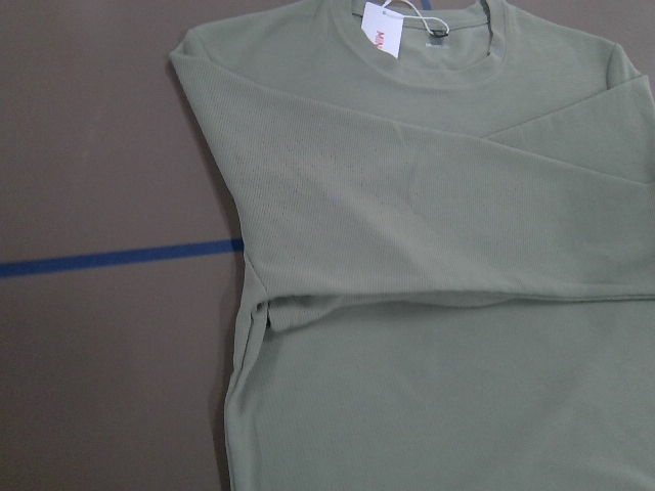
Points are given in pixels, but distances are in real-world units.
[INFO] distance between point 203,251 and point 632,208: 16.5 inches
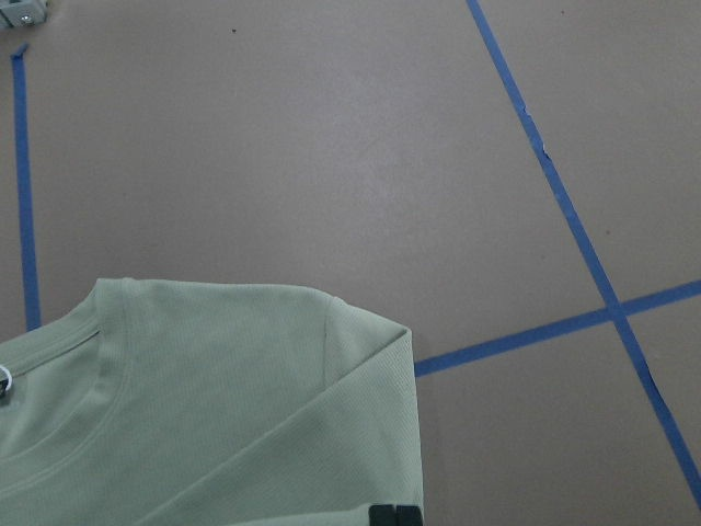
[INFO] distance between point 352,26 and point 8,378: 15.1 inches
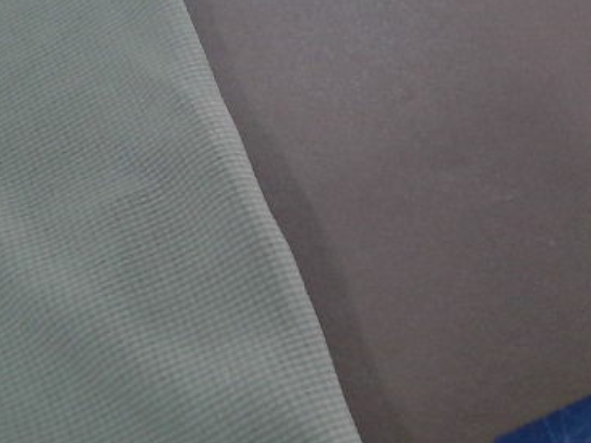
[INFO] distance between point 66,329 and point 567,348: 4.9 inches
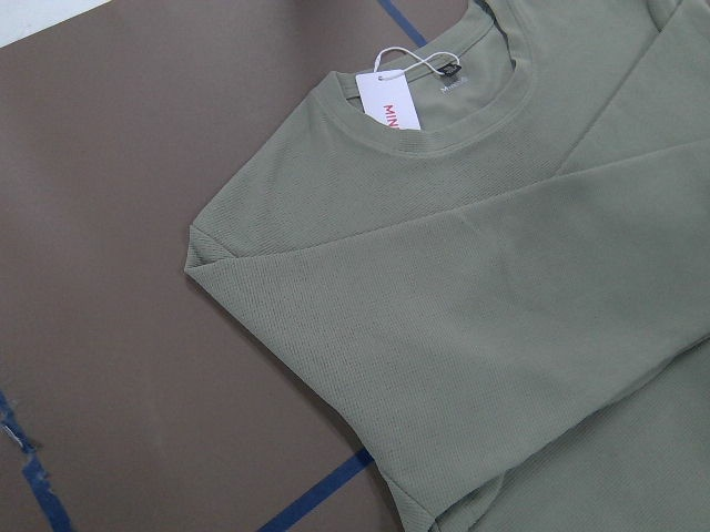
[INFO] distance between point 585,413 and point 529,120: 9.2 inches
